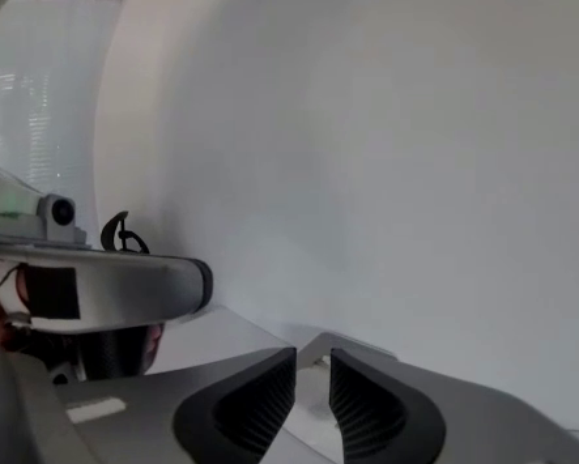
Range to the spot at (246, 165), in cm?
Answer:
34.4 centimetres
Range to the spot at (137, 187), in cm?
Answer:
88.1 centimetres
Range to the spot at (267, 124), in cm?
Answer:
30.5 centimetres
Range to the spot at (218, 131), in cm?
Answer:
39.4 centimetres
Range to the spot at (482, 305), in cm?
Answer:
14.0 centimetres
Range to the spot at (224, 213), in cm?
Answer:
40.3 centimetres
